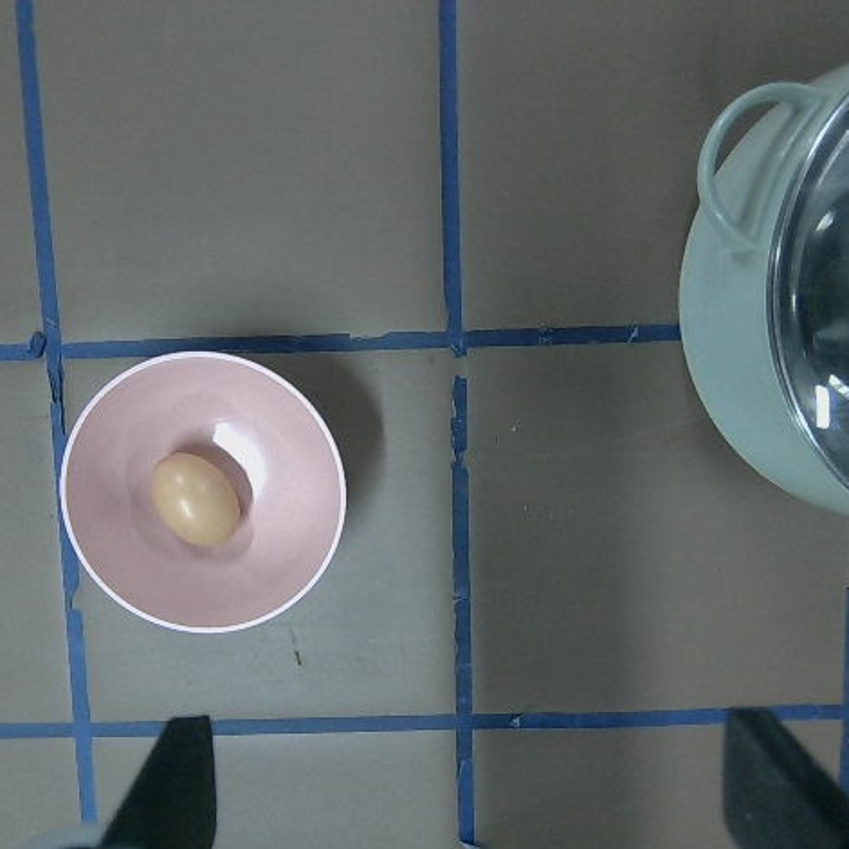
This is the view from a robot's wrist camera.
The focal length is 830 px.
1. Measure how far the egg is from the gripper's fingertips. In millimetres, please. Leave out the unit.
341
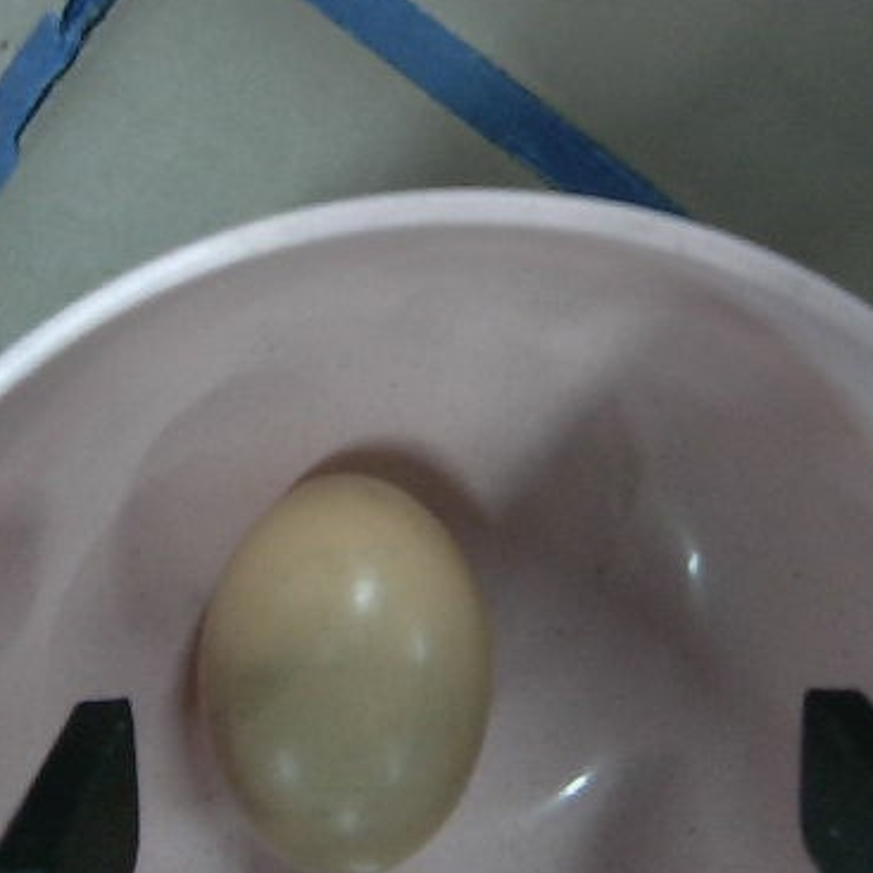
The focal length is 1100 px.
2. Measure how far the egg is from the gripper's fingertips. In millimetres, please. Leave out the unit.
24
